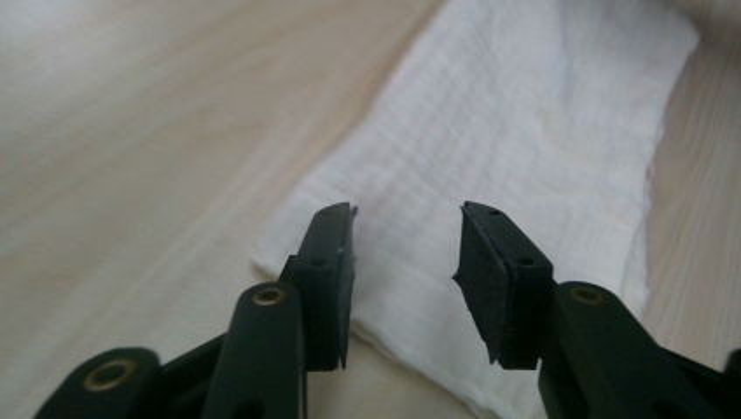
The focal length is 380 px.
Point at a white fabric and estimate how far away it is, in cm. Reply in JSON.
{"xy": [511, 126], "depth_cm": 18.3}
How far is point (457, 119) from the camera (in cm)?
17.7
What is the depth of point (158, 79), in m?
0.151
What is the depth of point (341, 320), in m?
0.076
